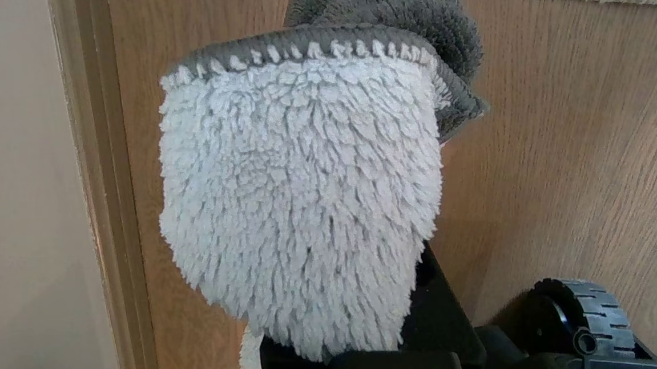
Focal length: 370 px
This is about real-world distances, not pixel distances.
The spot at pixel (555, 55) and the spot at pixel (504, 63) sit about 0.057 meters from each other.
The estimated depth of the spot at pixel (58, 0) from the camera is 0.344 meters.
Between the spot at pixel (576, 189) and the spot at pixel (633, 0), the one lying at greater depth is the spot at pixel (576, 189).
